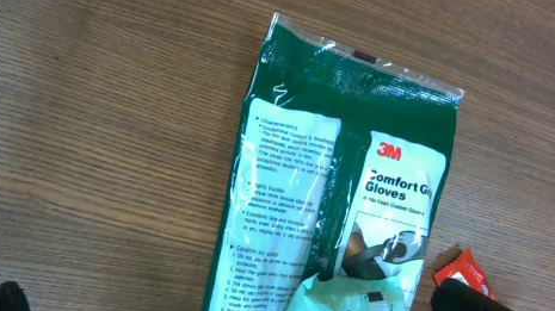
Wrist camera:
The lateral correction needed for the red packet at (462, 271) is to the right.
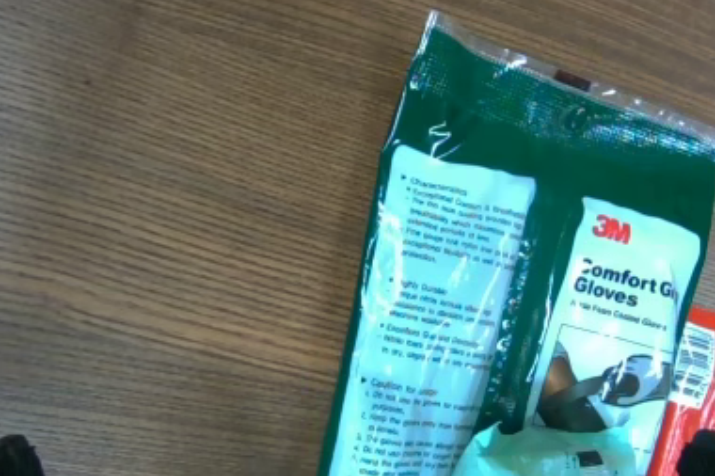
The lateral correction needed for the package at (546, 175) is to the right.
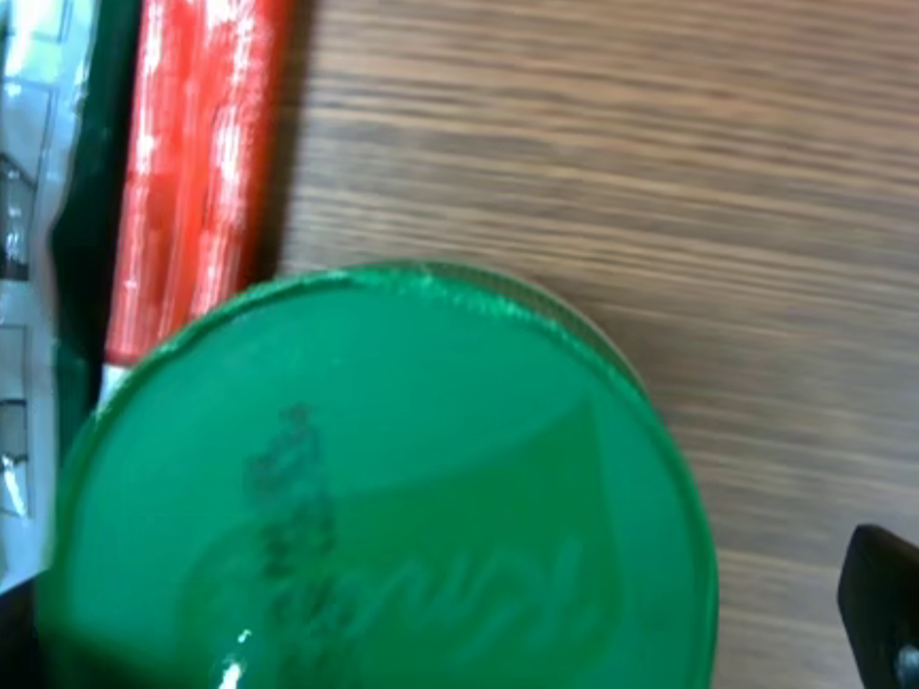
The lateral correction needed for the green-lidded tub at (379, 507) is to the left.
